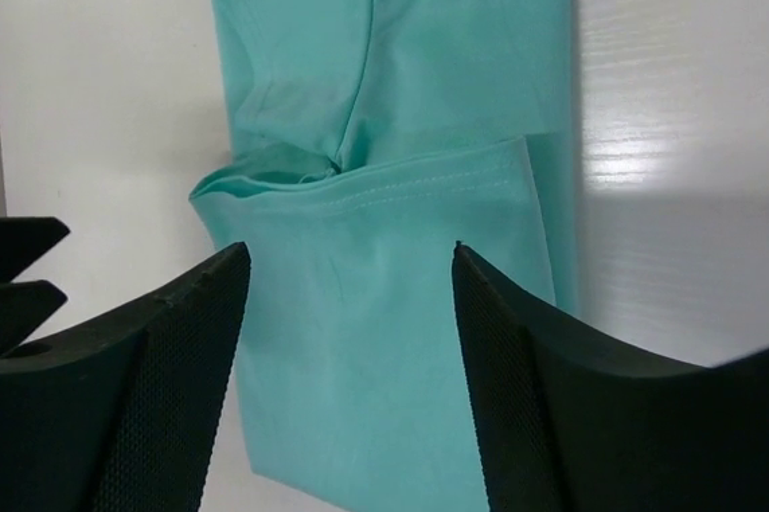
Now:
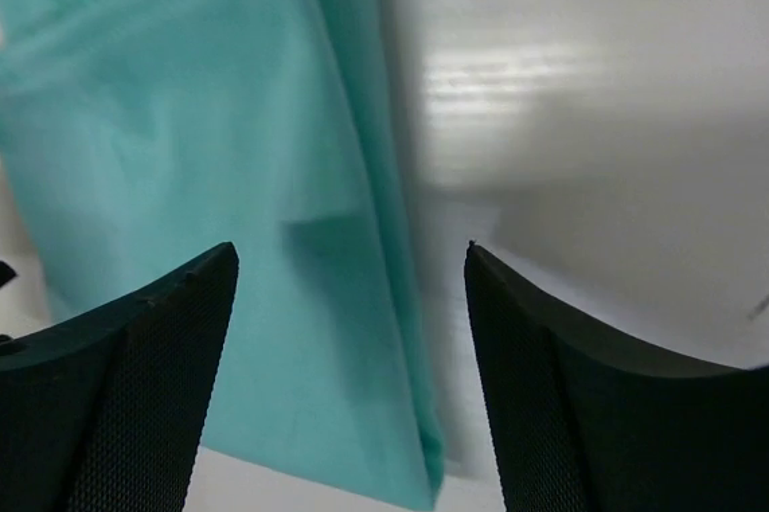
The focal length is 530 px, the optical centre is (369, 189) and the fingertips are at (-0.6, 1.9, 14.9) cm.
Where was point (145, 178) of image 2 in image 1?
[357, 294]
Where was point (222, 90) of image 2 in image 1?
[442, 244]
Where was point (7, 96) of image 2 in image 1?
[251, 212]
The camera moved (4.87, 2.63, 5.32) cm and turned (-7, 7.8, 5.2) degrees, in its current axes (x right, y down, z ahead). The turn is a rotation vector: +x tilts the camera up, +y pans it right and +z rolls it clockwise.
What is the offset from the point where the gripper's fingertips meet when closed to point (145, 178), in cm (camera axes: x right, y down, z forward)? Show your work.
Same point in image 1: (357, 294)
Lens distortion: small
Without the rotation = (357, 294) rotated by (7, -7.8, -5.2) degrees = (292, 233)
Parallax in x = 292 − 145 = 147 px
Pixels from centre = 292 − 369 = -77 px
Depth = (focal length × move right − pixels from centre × move ahead) / parallax = (530 × 4.87 − (-77) × 5.32) / 147 = (2581.1 − (-409.64)) / 147 = 2990.74 / 147 = 20.3 cm
Right of the camera = (x − centre x) × depth / focal length = (145 − 369) × 20.3 / 530 = -8.6 cm
Down from the camera = (y − centre y) × depth / focal length = (178 − 189) × 20.3 / 530 = -0.4 cm
From the fingertips = (right, down, depth) − fingertips = (-8.6, -0.4, 20.3) − (-0.6, 1.9, 14.9) = (-8.0, -2.3, 5.4) cm
If I closed now, would that point be between the fingertips? no
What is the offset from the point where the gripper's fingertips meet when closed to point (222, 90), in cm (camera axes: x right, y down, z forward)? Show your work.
Same point in image 1: (442, 244)
Lens distortion: small
Without the rotation = (442, 244) rotated by (7, -7.8, -5.2) degrees = (371, 175)
Parallax in x = 371 − 222 = 149 px
Pixels from centre = 371 − 369 = 2 px
Depth = (focal length × move right − pixels from centre × move ahead) / parallax = (530 × 4.87 − 2 × 5.32) / 149 = (2581.1 − 10.64) / 149 = 2570.46 / 149 = 17.3 cm
Right of the camera = (x − centre x) × depth / focal length = (222 − 369) × 17.3 / 530 = -4.8 cm
Down from the camera = (y − centre y) × depth / focal length = (90 − 189) × 17.3 / 530 = -3.2 cm
From the fingertips = (right, down, depth) − fingertips = (-4.8, -3.2, 17.3) − (-0.6, 1.9, 14.9) = (-4.2, -5.1, 2.4) cm
If I closed now, would that point be between the fingertips? no
